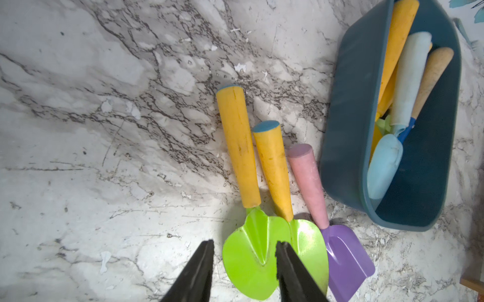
In a 1x2 grid whose cells are indexed by increasing x, which cell contains the shovel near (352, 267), column 0 or column 1? column 1
Were both items moved onto the same ray from the camera without changing their distances, which would be the occluded one, the wooden handle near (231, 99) or the shovel? the shovel
If a box is put right beside the wooden handle on its right-hand side in the picture, is it horizontally closer to the shovel than the wooden handle is? yes
With y measured upward from the image's bottom edge, is the y of the wooden handle less than the y of the shovel? no
